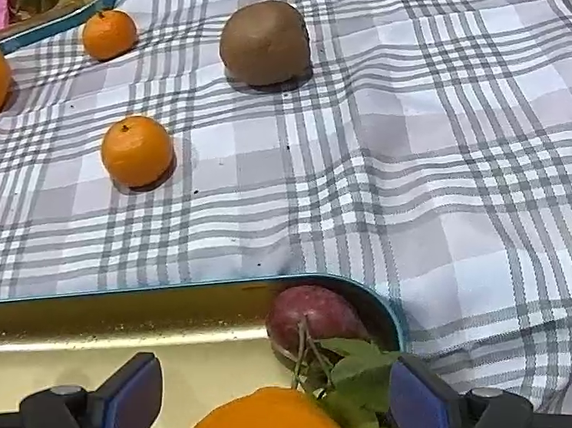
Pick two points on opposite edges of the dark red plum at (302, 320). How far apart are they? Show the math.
True size ≈ 3.7 cm
Edge pixels: (267, 331), (351, 305)
Apparent size = √((351 − 267)² + (331 − 305)²) = 88 px
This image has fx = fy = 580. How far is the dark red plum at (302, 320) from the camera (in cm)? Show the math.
Distance from the camera = focal length × true size / apparent size = 580 × 3.7 / 88 = 24.4 cm
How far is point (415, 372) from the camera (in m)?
0.117
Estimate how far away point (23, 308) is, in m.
0.260
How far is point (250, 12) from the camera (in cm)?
32.8
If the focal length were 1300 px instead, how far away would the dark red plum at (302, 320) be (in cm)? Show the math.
Distance from the camera = focal length × true size / apparent size = 1300 × 3.7 / 88 = 54.7 cm
